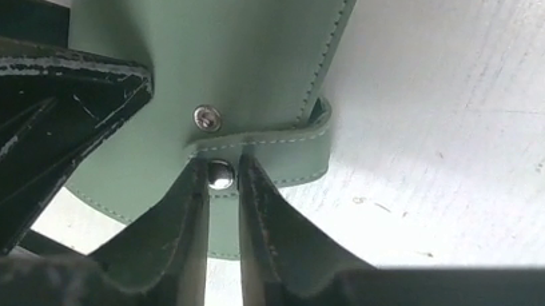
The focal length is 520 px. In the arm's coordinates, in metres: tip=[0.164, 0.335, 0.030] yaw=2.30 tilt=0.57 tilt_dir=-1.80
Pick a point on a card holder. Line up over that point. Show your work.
Card holder: at (201, 19)
Spot straight below the gripper: (229, 158)
Error right in the image ≈ -0.008 m
Error up in the image ≈ 0.041 m
Image right, in the arm's axes = (cos(yaw), sin(yaw)) = (cos(2.30), sin(2.30)) = (-0.666, 0.746)
Image up, in the arm's axes = (-sin(yaw), cos(yaw)) = (-0.746, -0.666)
Move = error right * image right + error up * image up = -0.008 * (-0.666, 0.746) + 0.041 * (-0.746, -0.666) = (-0.025, -0.033) m
Goal = tip + move = (0.164, 0.335) + (-0.025, -0.033) = (0.139, 0.302) m
Distance to move = sqrt((-0.025)^2 + (-0.033)^2) = 0.041 m
Lined up already (within 0.02 m)? 0.041 >= 0.02, so no
